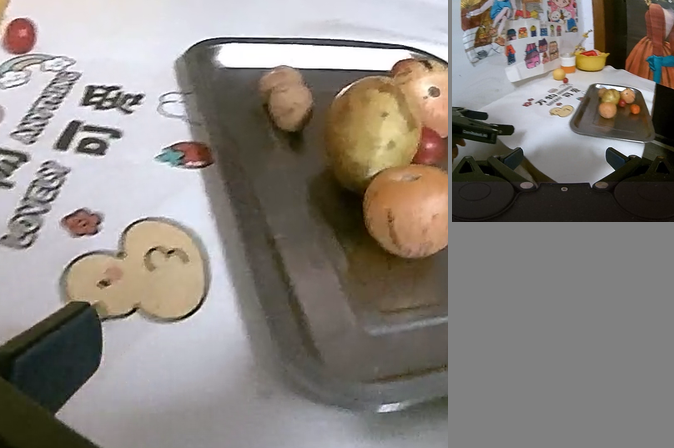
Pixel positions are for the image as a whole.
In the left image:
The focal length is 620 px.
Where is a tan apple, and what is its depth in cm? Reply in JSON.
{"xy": [415, 210], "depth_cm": 27.2}
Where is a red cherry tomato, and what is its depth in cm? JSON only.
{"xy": [20, 35], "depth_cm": 38.7}
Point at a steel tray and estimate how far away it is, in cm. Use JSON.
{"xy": [311, 314], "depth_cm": 25.2}
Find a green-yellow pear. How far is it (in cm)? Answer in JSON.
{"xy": [370, 131], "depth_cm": 31.3}
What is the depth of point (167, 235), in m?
0.278
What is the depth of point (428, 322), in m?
0.260
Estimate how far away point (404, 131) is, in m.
0.318
